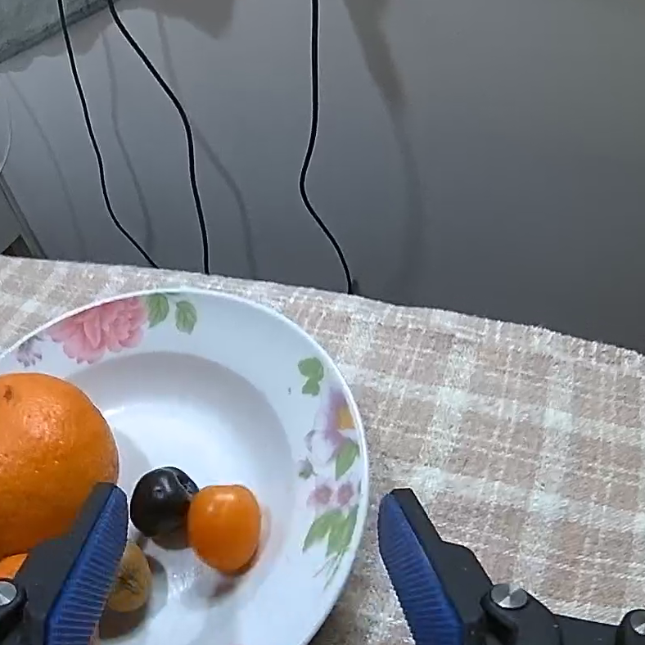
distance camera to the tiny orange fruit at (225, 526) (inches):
6
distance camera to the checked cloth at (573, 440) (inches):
7
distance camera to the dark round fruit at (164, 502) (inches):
6
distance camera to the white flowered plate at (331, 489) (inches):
6
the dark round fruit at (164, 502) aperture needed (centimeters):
2
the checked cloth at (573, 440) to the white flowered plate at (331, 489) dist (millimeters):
105
